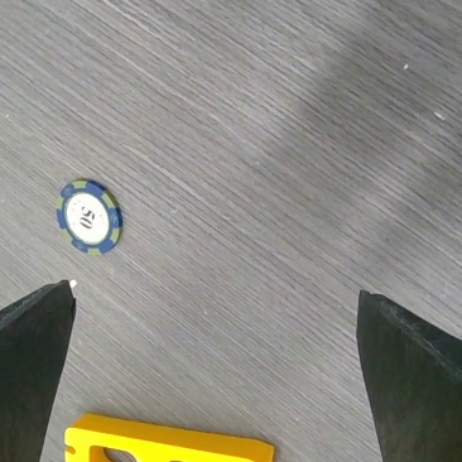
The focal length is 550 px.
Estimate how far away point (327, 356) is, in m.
0.254
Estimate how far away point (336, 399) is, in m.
0.259
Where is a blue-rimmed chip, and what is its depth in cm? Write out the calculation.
Position in the image: (87, 208)
Edge pixels: (89, 179), (89, 253)
Size in pixels = 253 − 179 = 74 px
Actual size ≈ 3.9 cm
Distance from the camera = focal length × actual size ÷ size in pixels = 550 × 3.9 ÷ 74 = 29.0 cm
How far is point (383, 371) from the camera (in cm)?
12.7
